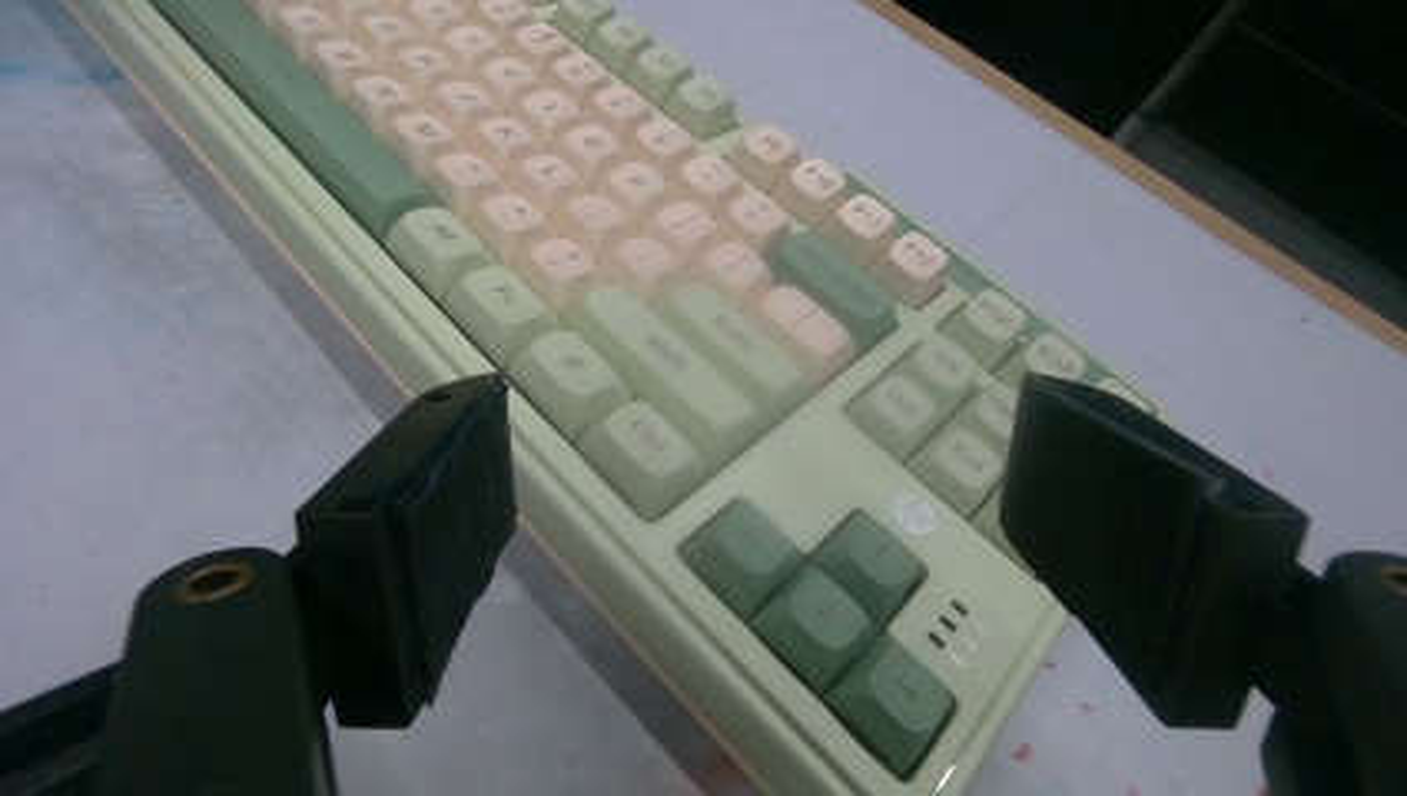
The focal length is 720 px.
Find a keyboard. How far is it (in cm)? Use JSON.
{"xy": [559, 223], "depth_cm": 18.5}
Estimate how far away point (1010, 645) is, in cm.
14.7
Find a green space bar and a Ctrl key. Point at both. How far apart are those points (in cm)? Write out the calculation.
Green space bar: at (379, 190), depth ≈ 17.1 cm
Ctrl key: at (632, 446), depth ≈ 14.5 cm
Difference in the image plane ≈ 8.6 cm
Depth difference = 17.1 - 14.5 = 2.6 cm
Straight-line distance = sqrt(difference in the image plane^2 + depth difference^2) = sqrt(8.6^2 + 2.6^2) = 9.0 cm
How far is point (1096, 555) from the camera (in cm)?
8.3
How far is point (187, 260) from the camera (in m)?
0.176
